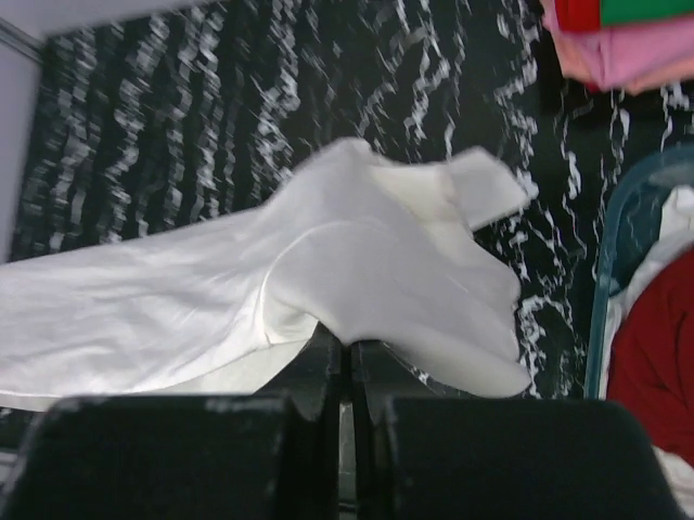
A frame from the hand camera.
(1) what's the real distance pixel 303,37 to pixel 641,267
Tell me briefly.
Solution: Somewhere around 53.8 cm.
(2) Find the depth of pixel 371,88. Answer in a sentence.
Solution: It's 58.2 cm away.
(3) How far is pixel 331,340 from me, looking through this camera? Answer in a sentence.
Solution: I'd estimate 11.3 cm.
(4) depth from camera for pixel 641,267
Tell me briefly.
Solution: 41.7 cm.
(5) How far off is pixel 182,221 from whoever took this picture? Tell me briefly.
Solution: About 63.8 cm.
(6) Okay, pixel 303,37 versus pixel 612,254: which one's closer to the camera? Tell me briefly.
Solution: Should be pixel 612,254.
